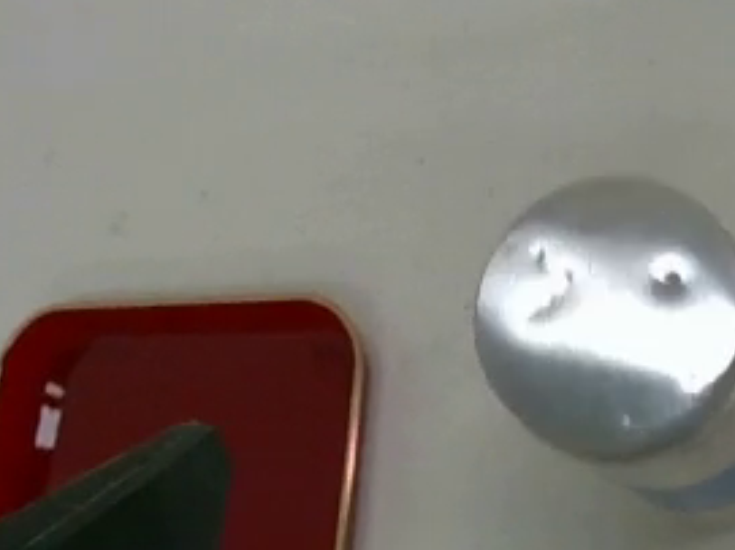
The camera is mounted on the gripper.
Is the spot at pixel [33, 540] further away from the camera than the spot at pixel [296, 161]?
No
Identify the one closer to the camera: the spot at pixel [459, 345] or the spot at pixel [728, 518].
The spot at pixel [728, 518]
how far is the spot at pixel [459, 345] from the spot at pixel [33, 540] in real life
29.1 cm
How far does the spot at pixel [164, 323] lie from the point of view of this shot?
44.3 cm
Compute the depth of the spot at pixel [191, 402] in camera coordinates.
43.2 cm
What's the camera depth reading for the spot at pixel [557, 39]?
41.2 cm
